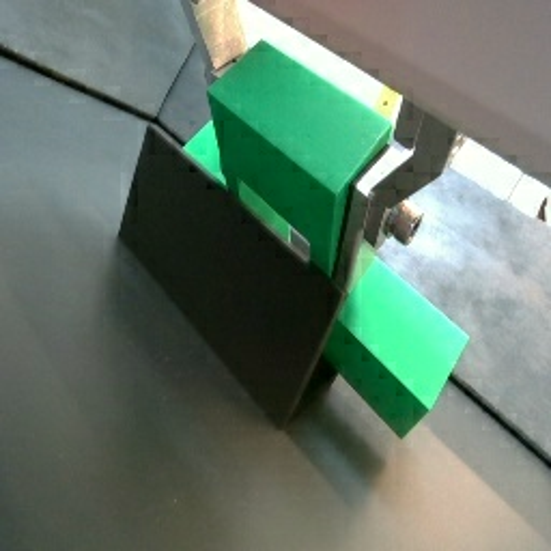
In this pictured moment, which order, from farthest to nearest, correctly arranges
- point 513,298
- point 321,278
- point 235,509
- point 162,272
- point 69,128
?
point 513,298, point 69,128, point 162,272, point 321,278, point 235,509

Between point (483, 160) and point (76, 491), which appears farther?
point (483, 160)

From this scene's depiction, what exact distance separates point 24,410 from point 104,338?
35 millimetres

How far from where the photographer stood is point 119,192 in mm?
229

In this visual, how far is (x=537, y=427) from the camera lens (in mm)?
283

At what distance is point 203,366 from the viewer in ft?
0.46

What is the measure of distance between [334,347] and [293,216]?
5.6 centimetres

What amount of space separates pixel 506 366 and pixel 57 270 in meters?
0.36

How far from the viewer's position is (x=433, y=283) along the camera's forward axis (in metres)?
0.35

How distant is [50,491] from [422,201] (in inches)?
16.25

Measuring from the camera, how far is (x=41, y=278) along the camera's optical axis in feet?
0.41

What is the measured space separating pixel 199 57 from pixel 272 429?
54.2 centimetres

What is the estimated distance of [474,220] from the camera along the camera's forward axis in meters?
0.38

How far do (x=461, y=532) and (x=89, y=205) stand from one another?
223mm

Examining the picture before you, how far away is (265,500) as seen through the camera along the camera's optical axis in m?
0.10

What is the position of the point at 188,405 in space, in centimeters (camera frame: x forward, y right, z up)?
(11.8, -2.8, -3.4)

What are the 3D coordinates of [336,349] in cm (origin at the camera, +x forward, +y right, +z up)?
(15.4, 3.1, -2.5)

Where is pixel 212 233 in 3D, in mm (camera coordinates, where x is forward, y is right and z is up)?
(150, -25, 15)

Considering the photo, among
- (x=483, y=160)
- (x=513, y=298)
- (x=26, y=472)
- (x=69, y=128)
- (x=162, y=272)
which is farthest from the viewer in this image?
(x=483, y=160)

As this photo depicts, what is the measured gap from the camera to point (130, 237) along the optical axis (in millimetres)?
179

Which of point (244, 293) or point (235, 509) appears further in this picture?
point (244, 293)

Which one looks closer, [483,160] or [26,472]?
[26,472]

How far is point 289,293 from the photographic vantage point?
130mm
